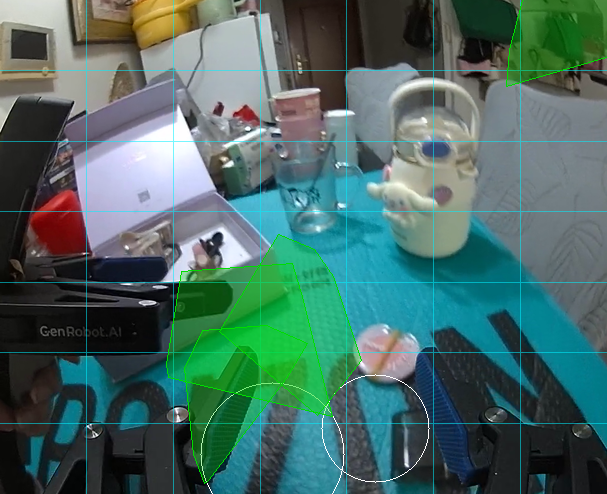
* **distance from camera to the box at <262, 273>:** 0.316 m
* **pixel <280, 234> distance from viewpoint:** 0.446 m
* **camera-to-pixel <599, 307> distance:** 0.239 m
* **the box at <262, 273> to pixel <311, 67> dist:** 3.935 m
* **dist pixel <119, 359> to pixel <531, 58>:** 2.618 m
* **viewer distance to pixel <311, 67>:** 3.509 m
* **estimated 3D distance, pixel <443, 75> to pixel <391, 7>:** 1.281 m
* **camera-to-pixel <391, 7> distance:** 2.318 m
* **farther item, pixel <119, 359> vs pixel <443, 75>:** pixel <443, 75>
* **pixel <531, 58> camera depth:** 1.490 m
